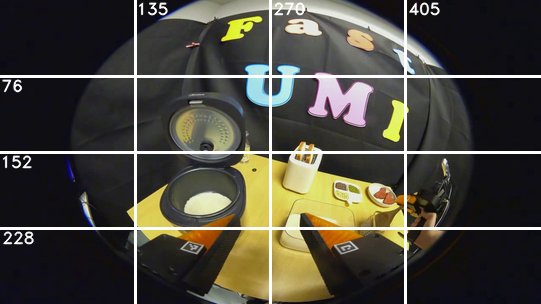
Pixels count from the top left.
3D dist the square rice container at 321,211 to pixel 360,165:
21.0 inches
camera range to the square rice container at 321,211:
15.8 inches
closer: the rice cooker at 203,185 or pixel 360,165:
The rice cooker at 203,185
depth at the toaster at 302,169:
19.9 inches
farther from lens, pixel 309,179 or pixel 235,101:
Pixel 309,179
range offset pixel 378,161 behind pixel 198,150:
11.7 inches
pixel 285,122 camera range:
29.9 inches
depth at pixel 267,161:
31.6 inches
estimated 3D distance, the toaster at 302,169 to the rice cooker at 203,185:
14.6 inches
